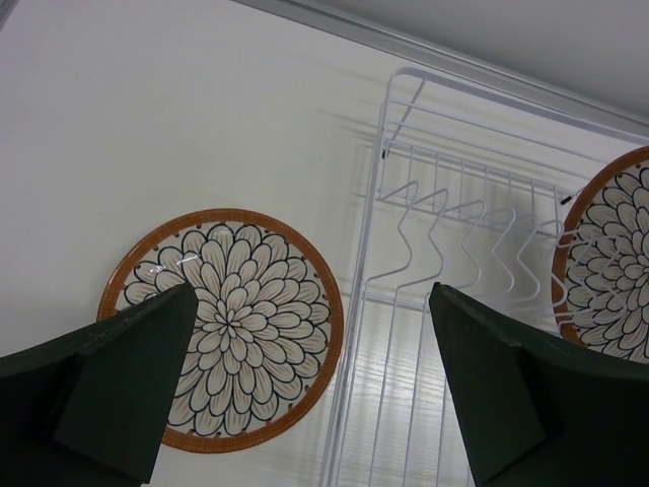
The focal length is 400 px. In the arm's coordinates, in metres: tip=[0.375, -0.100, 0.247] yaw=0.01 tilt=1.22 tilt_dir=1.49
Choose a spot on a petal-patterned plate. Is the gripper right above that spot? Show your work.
Petal-patterned plate: at (267, 340)
Going straight down, the gripper lands at: (262, 346)
Error right in the image ≈ 0.004 m
Error up in the image ≈ 0.006 m
Image right, in the arm's axes = (cos(yaw), sin(yaw)) = (cos(0.01), sin(0.01)) = (1.000, 0.010)
Image up, in the arm's axes = (-sin(yaw), cos(yaw)) = (-0.010, 1.000)
Move = error right · image right + error up · image up = 0.004 · (1.000, 0.010) + 0.006 · (-0.010, 1.000) = (0.004, 0.006) m
New position = tip + move = (0.375, -0.100) + (0.004, 0.006) = (0.379, -0.094) m
Length of the move = √(0.004² + 0.006²) = 0.007 m
Lined up (within 0.02 m)? 0.007 < 0.02, so yes
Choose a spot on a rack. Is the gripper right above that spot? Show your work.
Rack: at (472, 188)
Going straight down, the gripper lands at: (262, 346)
Error right in the image ≈ 0.236 m
Error up in the image ≈ 0.184 m
Image right, in the arm's axes = (cos(yaw), sin(yaw)) = (cos(0.01), sin(0.01)) = (1.000, 0.010)
Image up, in the arm's axes = (-sin(yaw), cos(yaw)) = (-0.010, 1.000)
Move = error right · image right + error up · image up = 0.236 · (1.000, 0.010) + 0.184 · (-0.010, 1.000) = (0.234, 0.186) m
New position = tip + move = (0.375, -0.100) + (0.234, 0.186) = (0.609, 0.086) m
Length of the move = √(0.234² + 0.186²) = 0.299 m
Lined up (within 0.02 m)? 0.299 ≥ 0.02, so no
